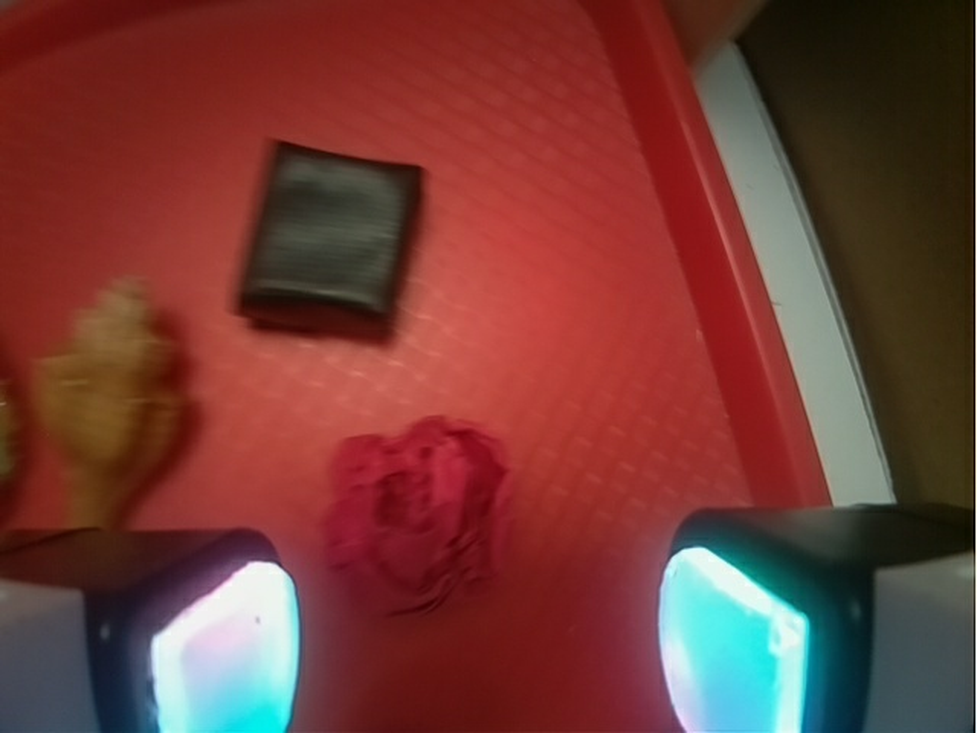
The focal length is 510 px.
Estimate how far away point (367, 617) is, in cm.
13.9
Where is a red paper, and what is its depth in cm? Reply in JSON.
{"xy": [415, 512], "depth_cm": 10.9}
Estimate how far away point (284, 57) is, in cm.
15.7
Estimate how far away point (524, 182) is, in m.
0.16
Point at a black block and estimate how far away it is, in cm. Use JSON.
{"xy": [332, 232], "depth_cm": 13.0}
